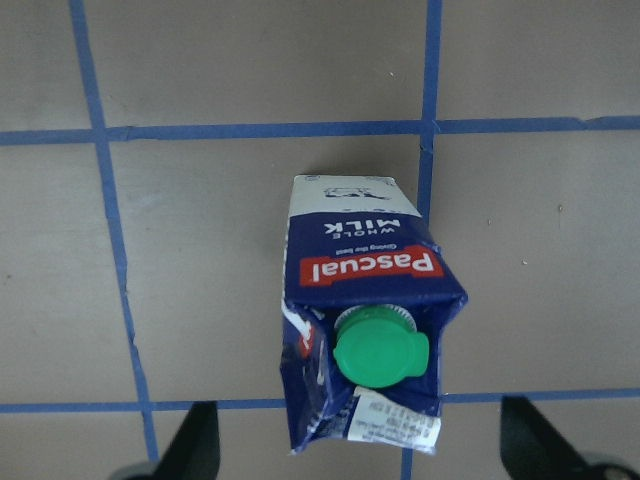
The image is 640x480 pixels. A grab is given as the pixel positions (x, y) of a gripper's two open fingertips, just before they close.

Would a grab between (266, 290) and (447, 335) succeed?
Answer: Yes

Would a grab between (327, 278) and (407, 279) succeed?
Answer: No

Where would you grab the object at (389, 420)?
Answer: [[264, 334], [457, 341]]

